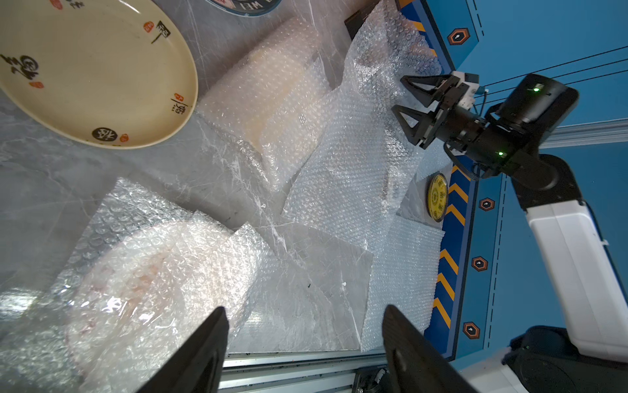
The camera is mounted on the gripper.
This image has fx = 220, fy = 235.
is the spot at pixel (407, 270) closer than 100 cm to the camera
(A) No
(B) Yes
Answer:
B
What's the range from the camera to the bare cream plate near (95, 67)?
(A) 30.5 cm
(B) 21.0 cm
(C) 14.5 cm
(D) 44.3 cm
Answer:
B
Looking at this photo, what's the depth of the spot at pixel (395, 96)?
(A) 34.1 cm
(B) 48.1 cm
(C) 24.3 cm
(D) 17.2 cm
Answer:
B
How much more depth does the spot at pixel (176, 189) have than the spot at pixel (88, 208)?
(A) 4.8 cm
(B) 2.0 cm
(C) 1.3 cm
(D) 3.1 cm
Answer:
A
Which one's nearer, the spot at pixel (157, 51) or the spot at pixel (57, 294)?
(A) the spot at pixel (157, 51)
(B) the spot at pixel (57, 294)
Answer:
B
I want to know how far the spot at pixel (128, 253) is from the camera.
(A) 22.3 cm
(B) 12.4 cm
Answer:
A
